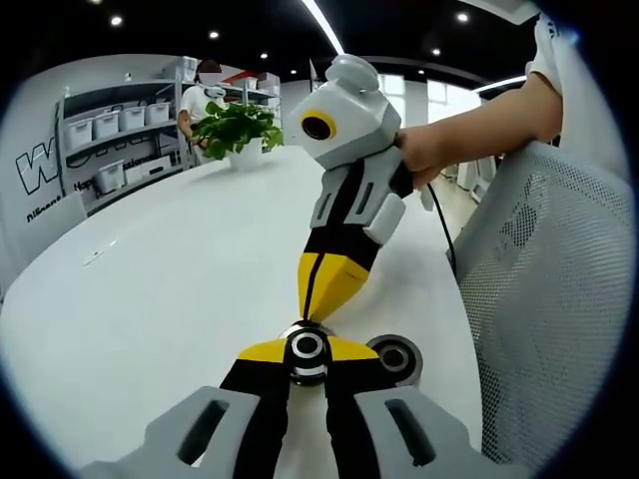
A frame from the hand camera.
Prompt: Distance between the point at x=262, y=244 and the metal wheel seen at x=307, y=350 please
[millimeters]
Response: 175

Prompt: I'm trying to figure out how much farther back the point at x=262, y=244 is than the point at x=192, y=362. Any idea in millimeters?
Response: 148

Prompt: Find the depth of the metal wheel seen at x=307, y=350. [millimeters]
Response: 121

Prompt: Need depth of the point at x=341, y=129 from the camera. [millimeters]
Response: 128

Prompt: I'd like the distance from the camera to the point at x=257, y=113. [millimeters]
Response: 685

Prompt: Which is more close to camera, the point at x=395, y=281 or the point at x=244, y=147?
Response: point at x=395, y=281

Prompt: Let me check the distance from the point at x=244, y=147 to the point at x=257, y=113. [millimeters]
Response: 148

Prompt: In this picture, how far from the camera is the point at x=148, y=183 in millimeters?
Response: 1854

